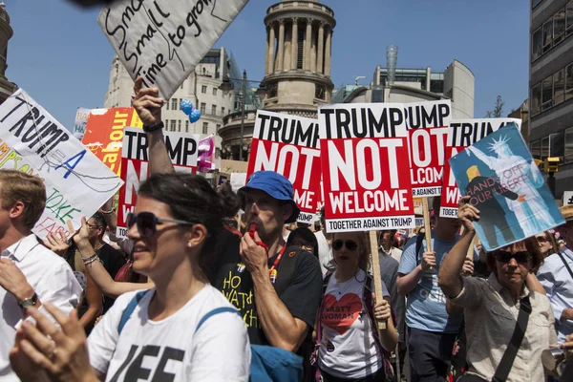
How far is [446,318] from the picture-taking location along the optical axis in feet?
15.6

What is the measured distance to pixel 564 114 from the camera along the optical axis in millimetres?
26359

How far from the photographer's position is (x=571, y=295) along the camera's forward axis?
13.9ft

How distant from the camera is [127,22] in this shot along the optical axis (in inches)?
141

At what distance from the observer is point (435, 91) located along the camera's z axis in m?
78.9

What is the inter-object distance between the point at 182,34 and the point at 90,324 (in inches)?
92.1

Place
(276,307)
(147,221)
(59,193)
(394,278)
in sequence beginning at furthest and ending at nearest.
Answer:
(394,278) → (59,193) → (276,307) → (147,221)

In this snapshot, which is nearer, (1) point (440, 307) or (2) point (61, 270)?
(2) point (61, 270)

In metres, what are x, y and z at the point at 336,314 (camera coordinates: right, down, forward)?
(0.36, 0.90, 4.03)

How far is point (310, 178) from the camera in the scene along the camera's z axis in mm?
6352

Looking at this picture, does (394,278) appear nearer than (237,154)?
Yes

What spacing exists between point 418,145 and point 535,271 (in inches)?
88.1

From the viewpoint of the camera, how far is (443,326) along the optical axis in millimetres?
4738

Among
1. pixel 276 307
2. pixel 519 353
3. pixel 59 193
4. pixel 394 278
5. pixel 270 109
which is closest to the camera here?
pixel 276 307

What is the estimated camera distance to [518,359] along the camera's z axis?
3.29 m

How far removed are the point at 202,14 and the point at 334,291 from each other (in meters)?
2.18

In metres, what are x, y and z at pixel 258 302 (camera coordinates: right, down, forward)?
(-0.14, 0.54, 2.70)

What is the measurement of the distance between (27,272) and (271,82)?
55220 millimetres

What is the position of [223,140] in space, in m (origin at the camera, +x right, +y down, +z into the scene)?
(-6.56, -5.26, 58.16)

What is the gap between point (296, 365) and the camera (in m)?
2.15

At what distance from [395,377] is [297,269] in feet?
13.8

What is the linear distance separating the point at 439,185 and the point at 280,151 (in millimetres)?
1822

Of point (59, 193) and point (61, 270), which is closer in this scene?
point (61, 270)
